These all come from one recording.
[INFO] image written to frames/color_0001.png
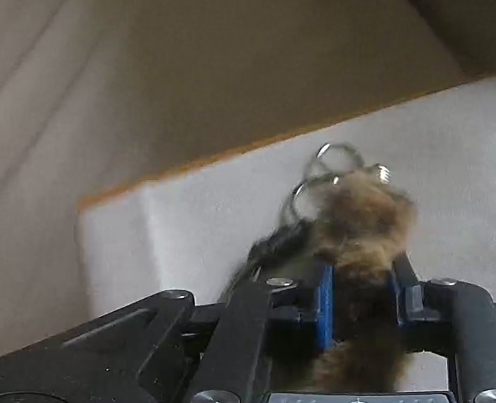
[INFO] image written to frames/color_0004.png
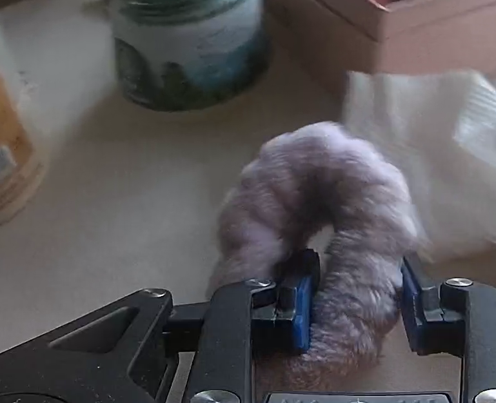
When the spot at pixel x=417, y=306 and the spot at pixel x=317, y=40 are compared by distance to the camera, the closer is the spot at pixel x=417, y=306.
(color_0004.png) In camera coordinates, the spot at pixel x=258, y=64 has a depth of 232 millimetres.
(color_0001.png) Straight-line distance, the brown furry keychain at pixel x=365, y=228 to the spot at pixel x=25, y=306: 217 millimetres.
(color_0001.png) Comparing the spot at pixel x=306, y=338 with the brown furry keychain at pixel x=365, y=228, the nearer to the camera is the spot at pixel x=306, y=338.
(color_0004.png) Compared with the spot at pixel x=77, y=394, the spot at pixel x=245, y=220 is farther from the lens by 46 millimetres.
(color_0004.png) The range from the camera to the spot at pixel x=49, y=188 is 227 millimetres.
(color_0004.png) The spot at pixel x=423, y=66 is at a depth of 212 millimetres.
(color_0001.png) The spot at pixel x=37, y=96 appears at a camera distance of 345 millimetres.
